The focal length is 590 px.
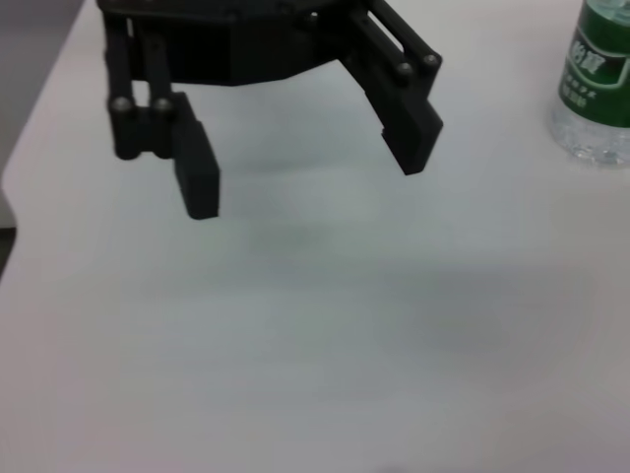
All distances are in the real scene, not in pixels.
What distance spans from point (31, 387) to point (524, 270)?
0.223 metres

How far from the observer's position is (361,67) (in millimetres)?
205

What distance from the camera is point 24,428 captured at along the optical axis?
0.778 ft

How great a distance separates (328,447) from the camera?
0.227 meters

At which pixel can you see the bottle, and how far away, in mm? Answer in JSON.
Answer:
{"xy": [597, 85], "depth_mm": 297}

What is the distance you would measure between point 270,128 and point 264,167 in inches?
1.43

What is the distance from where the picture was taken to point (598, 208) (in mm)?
309

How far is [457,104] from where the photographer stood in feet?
1.230

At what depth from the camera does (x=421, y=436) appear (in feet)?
0.749

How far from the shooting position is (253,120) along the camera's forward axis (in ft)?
1.221

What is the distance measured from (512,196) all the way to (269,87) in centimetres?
17.6

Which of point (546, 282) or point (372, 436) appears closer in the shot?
point (372, 436)

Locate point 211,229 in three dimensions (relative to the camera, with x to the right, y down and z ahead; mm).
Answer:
(-57, -5, 309)

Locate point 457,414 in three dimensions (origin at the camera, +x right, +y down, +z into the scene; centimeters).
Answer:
(5.3, 6.9, 23.4)

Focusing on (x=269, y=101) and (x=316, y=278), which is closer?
(x=316, y=278)

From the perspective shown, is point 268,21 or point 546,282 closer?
point 268,21

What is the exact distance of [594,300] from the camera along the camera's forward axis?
269mm

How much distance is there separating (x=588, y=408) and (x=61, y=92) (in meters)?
0.363
